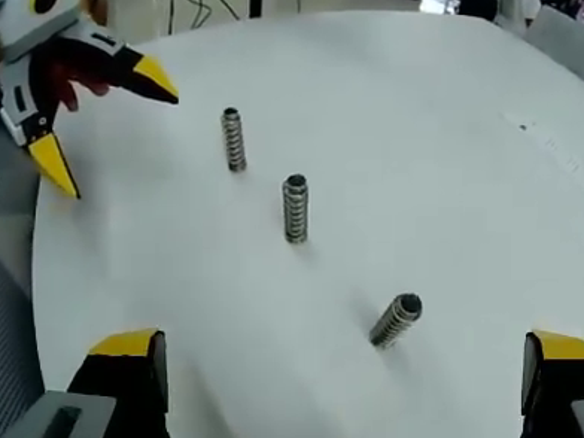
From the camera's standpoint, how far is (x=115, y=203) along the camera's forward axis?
24.9cm

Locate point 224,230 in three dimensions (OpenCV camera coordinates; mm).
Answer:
(-51, 9, 234)

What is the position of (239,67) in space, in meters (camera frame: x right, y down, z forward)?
(-0.079, -0.209, 0.402)

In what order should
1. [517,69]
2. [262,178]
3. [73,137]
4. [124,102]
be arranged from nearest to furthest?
[262,178], [73,137], [124,102], [517,69]

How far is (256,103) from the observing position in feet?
1.122

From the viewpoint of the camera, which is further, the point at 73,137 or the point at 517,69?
the point at 517,69

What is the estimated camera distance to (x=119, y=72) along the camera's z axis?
20.2 centimetres

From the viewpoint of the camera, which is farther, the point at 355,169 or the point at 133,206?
the point at 355,169

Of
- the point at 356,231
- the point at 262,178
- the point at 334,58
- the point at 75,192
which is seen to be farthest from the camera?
the point at 334,58

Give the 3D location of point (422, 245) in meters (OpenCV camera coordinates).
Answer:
(0.099, 0.021, 0.226)

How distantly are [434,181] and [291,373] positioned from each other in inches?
8.22

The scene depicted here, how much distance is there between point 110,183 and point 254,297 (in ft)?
0.585

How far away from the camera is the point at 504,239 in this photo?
22.8 centimetres

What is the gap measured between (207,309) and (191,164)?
5.53 inches

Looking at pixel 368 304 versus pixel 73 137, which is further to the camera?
pixel 73 137

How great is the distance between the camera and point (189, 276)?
0.209 meters

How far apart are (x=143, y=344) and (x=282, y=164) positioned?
0.218 meters

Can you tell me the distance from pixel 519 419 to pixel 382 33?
2.090 ft

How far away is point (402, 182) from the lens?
10.57 inches

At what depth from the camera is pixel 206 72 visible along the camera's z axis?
1.295 ft

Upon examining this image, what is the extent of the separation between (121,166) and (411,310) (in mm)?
281

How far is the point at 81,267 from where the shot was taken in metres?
0.208

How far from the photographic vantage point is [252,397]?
0.528 feet
